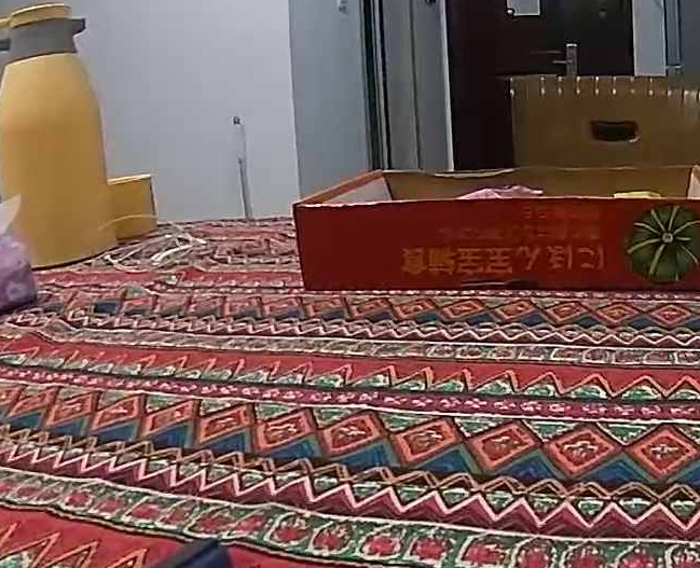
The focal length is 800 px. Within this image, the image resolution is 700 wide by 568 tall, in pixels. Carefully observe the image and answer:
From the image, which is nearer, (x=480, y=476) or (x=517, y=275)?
(x=480, y=476)

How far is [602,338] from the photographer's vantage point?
1.550 ft

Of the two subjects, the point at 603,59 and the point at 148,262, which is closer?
the point at 148,262

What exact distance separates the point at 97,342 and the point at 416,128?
427.8cm

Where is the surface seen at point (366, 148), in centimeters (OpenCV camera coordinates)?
(6.9, -67.2, 395.8)

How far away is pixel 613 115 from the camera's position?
1.451 m

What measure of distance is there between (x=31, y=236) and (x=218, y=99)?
247.5 cm

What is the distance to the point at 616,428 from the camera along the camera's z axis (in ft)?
1.134

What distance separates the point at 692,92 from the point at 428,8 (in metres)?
3.688

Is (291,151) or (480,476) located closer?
(480,476)

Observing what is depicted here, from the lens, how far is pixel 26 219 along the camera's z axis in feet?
2.970

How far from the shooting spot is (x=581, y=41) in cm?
477.0

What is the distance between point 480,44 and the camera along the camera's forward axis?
4.993 meters

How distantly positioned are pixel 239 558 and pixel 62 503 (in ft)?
0.345

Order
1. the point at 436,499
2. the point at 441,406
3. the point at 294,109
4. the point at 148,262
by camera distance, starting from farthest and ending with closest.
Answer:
the point at 294,109 → the point at 148,262 → the point at 441,406 → the point at 436,499

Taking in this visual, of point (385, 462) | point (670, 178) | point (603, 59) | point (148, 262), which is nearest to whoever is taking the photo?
point (385, 462)

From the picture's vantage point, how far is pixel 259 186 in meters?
3.301

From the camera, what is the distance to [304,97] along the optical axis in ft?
10.761

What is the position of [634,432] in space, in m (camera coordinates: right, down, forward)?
(0.127, 0.066, 0.340)

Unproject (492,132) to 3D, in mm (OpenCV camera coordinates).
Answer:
(902, -996, 5112)

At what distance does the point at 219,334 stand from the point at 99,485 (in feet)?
0.728

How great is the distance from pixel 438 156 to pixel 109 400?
472.5 centimetres

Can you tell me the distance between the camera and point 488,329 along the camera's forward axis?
0.508 meters
